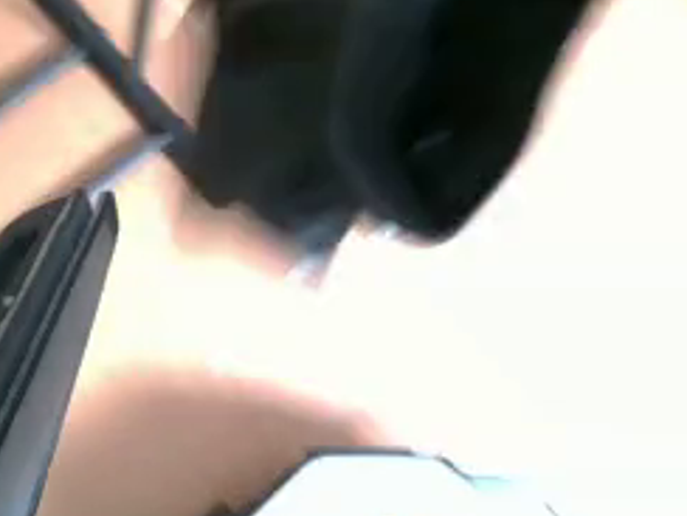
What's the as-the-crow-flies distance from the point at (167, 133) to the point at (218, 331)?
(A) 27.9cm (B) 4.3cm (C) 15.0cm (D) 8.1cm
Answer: (A) 27.9cm
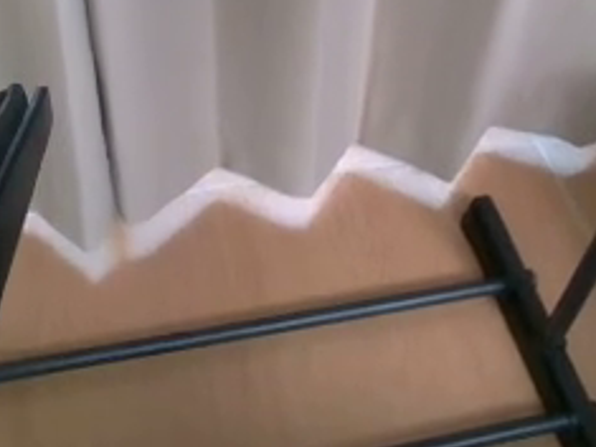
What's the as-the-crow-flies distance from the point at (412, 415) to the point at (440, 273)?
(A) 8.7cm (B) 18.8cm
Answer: (B) 18.8cm
